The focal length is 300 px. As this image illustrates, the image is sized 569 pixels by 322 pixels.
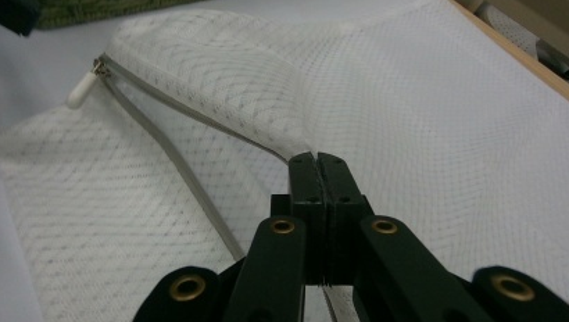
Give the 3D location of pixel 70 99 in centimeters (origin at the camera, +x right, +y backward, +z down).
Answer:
(-11.9, -16.7, -3.4)

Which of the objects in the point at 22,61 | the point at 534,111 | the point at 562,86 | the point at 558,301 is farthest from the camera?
the point at 562,86

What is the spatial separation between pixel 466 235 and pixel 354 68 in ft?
0.53

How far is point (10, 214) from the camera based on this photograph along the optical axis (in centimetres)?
14.9

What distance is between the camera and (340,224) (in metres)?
0.08

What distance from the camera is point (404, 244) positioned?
0.06m

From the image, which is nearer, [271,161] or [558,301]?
[558,301]

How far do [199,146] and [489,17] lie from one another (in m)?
1.93

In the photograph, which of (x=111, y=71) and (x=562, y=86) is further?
(x=562, y=86)

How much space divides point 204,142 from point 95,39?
0.13 metres

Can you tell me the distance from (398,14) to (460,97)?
0.13 metres

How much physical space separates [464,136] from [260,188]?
0.19 metres

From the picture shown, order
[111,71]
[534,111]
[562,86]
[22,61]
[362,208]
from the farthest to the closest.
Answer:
[562,86] → [534,111] → [22,61] → [111,71] → [362,208]

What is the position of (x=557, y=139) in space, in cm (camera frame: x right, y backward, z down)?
(26.3, -28.6, -2.1)

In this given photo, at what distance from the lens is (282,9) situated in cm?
29.6

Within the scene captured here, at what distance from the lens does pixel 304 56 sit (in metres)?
0.26

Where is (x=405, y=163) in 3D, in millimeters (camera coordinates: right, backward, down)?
(91, -225, 2)

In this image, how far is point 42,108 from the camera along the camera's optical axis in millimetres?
183

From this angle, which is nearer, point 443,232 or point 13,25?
point 13,25

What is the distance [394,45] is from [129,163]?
0.27 meters

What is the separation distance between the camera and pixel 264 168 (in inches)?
7.54

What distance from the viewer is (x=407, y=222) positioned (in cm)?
19.7

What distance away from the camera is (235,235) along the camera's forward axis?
0.17 meters
